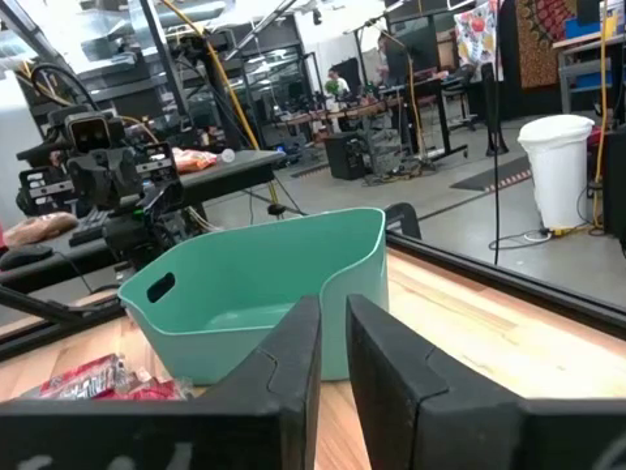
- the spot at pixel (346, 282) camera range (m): 0.35
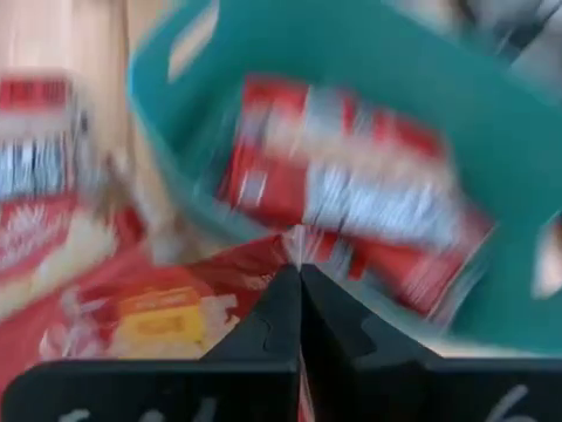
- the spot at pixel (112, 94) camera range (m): 0.30
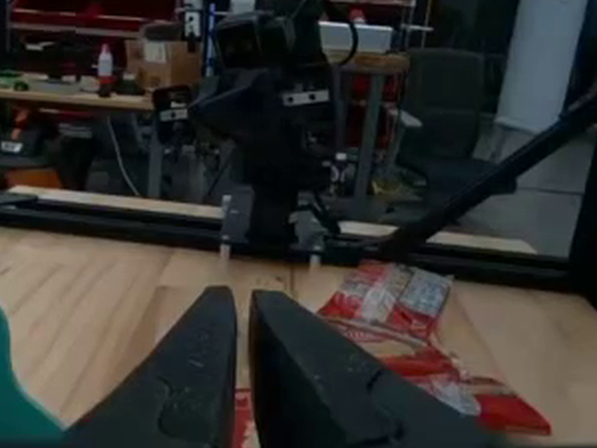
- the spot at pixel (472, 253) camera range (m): 0.88
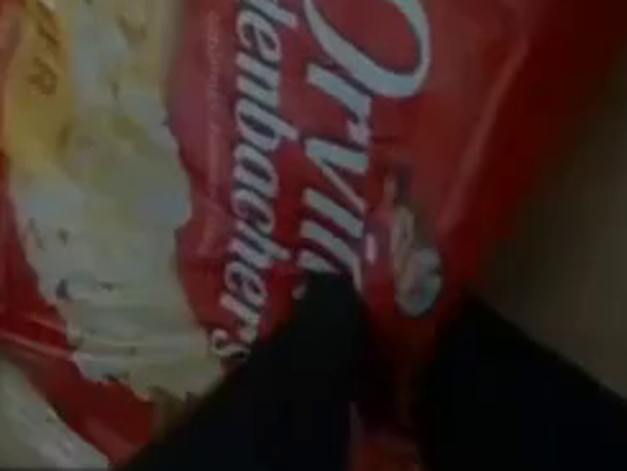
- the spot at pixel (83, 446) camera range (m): 0.16
